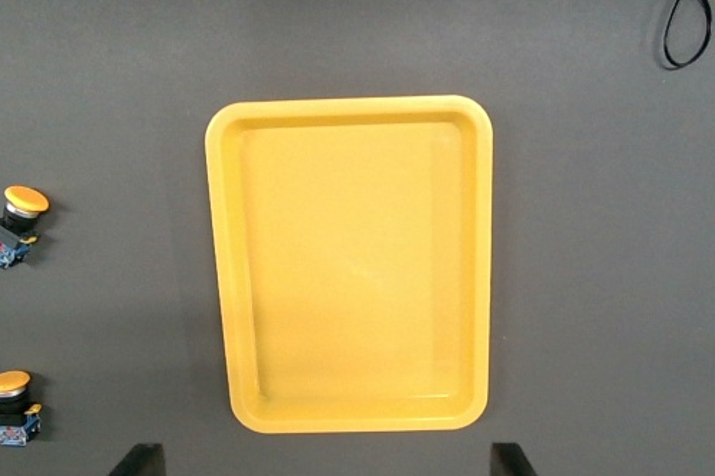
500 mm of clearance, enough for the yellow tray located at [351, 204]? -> yep
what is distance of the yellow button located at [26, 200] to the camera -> Around 537 mm.
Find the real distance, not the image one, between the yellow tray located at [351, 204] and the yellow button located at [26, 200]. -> ~318 mm
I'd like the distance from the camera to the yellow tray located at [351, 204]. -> Approximately 551 mm.
